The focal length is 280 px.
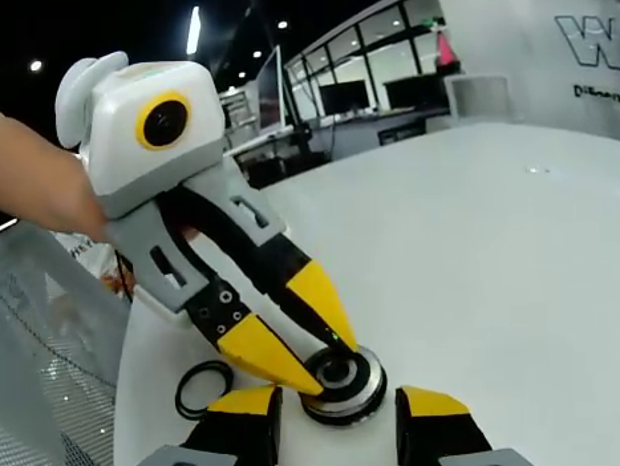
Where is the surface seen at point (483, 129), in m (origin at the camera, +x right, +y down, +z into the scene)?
(0.553, -0.349, 0.741)

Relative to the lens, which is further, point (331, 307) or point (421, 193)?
point (421, 193)

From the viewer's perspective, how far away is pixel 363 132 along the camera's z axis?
79.60 inches

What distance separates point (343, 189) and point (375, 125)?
1.669 m

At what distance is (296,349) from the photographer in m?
0.167

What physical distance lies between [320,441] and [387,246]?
0.184 metres

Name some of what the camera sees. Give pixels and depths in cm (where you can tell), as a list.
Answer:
- metal wheel [343, 383]: 11.3 cm
- rubber ring [202, 388]

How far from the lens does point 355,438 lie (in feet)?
0.336

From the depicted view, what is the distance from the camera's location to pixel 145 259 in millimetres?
116

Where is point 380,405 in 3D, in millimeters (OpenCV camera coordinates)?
(33, 84, 115)

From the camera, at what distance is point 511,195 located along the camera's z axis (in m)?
0.275

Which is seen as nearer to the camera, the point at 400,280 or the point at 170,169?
the point at 170,169

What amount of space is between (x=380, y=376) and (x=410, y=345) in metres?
0.039

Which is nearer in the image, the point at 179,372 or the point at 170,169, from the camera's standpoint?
the point at 170,169

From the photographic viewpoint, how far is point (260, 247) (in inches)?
5.37

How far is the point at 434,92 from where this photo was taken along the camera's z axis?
2.439 m

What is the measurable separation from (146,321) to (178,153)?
21.1 cm

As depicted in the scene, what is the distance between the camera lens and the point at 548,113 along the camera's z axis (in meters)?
1.437
